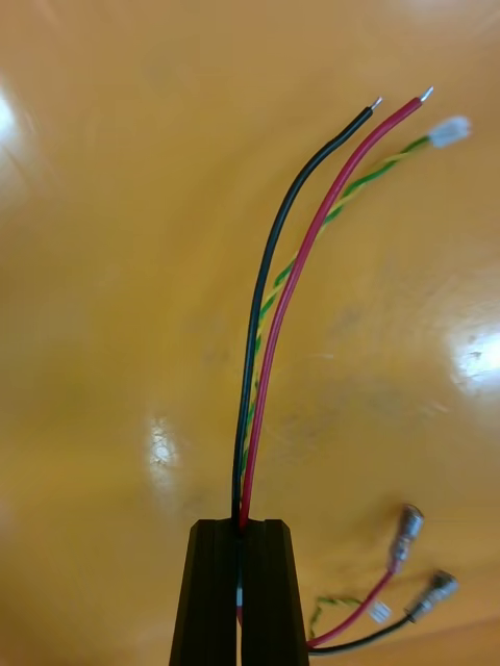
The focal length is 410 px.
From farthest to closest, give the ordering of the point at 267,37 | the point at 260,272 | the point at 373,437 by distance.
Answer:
the point at 373,437 → the point at 260,272 → the point at 267,37

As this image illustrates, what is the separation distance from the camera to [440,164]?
0.303ft

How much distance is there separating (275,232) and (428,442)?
3.25 inches

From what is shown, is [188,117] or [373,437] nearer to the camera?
[188,117]

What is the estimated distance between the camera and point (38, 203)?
91mm

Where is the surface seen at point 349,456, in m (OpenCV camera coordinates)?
(0.034, 0.038, 0.127)

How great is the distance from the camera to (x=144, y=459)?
0.123 metres

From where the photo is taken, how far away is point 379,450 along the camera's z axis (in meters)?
0.127

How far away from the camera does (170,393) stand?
11.4cm

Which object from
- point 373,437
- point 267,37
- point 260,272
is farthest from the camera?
point 373,437

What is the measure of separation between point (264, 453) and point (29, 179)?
95 mm

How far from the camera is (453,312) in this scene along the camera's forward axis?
10.8 centimetres

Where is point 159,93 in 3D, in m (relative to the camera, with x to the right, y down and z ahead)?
(-0.017, -0.049, 0.083)

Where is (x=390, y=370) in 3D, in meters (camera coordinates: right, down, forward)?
(0.042, 0.011, 0.115)

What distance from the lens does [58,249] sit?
0.095 meters

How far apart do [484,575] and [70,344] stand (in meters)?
0.174

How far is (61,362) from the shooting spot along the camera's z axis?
0.354 feet

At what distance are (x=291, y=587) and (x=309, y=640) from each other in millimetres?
115

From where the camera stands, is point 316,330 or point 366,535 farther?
point 366,535

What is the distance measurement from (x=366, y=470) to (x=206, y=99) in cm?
11.3

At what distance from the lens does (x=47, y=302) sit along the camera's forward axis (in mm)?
101

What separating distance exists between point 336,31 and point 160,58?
35 millimetres
